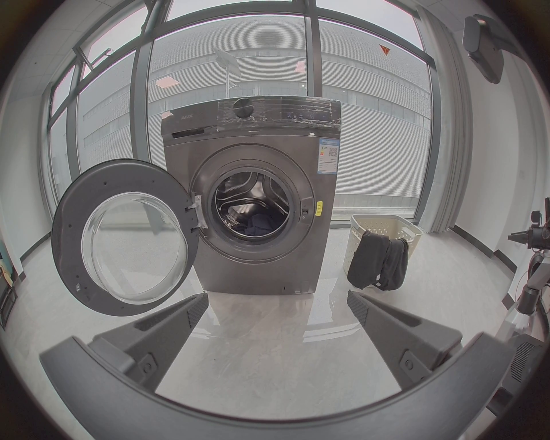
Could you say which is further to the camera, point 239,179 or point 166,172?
point 239,179

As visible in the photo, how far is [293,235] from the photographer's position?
0.555 m

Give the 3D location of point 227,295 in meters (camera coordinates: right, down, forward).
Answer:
(-0.248, 0.393, 0.703)

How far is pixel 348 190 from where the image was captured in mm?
1287

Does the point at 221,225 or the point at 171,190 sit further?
the point at 221,225

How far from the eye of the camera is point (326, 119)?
371mm

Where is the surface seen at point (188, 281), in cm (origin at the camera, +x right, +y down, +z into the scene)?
(-50.5, 36.4, 75.9)

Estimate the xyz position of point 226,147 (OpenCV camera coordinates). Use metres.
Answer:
(-0.148, -0.220, 0.416)

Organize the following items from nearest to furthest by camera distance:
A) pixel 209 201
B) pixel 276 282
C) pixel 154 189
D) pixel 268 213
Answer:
pixel 154 189, pixel 209 201, pixel 276 282, pixel 268 213

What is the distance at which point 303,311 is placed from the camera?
627 mm

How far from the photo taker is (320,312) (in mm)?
613

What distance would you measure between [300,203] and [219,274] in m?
0.482

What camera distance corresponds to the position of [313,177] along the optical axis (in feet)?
1.496

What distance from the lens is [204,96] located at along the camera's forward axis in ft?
2.942

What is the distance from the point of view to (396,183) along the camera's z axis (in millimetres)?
1267

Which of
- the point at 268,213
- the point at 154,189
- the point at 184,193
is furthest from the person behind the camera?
the point at 268,213

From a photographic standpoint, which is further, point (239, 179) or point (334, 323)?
point (239, 179)

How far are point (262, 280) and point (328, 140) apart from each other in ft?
1.998

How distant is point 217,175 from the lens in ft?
1.505

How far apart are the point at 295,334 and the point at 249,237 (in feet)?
1.520

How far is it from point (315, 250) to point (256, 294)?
380 millimetres

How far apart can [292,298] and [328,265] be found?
353 mm

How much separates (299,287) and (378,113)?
154.4cm
